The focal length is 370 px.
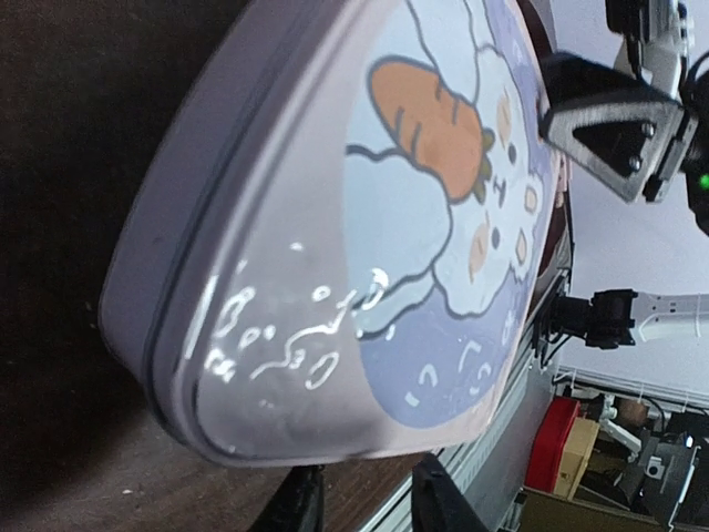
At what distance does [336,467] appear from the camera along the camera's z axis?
0.180 meters

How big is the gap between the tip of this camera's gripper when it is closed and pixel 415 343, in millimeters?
38

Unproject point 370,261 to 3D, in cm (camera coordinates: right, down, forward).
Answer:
(0.1, -0.3, 7.8)

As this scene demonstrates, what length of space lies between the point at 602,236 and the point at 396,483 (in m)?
0.653

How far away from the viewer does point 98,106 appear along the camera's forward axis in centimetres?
7.7

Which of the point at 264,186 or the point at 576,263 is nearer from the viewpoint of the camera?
the point at 264,186

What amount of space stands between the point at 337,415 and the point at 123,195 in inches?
3.25

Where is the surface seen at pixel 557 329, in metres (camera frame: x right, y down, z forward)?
(0.307, 0.083, 0.534)

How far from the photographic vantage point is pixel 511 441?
0.493m

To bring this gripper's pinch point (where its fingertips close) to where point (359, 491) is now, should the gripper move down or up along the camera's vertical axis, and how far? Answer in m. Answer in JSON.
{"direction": "down", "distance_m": 0.077}

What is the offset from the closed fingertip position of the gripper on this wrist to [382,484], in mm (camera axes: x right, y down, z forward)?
(11, 86, 130)

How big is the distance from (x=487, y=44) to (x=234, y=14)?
0.285 ft

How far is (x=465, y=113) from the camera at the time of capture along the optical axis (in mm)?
96

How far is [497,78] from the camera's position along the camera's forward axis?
10.8 cm

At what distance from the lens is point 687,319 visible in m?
0.367

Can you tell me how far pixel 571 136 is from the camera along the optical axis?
15.6 cm

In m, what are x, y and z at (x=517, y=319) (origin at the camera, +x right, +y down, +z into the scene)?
(0.073, 0.020, 0.165)

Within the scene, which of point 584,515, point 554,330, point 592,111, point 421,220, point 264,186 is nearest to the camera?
point 264,186

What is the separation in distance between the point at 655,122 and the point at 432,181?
0.523ft

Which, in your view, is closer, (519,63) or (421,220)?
(421,220)

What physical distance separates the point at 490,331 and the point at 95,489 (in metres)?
0.151

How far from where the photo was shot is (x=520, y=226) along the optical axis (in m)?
0.141

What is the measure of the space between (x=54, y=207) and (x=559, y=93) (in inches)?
10.40

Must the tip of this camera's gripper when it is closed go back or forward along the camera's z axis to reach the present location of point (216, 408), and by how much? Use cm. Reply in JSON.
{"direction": "back", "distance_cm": 3.9}

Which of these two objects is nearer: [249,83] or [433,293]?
[249,83]

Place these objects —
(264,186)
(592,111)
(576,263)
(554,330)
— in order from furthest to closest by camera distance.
1. (576,263)
2. (554,330)
3. (592,111)
4. (264,186)

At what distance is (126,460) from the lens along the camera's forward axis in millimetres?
94
